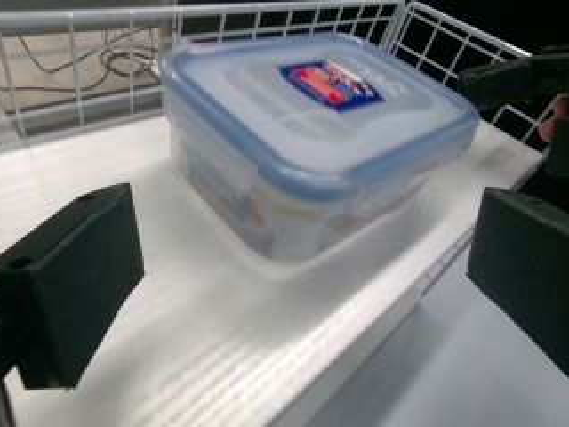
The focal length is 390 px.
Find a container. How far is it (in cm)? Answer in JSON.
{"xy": [312, 141], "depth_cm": 12.8}
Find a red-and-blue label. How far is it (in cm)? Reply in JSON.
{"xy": [335, 82], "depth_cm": 16.7}
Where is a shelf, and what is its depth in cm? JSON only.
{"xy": [196, 347], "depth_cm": 11.9}
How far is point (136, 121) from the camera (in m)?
0.197
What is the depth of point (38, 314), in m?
0.064
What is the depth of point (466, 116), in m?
0.170
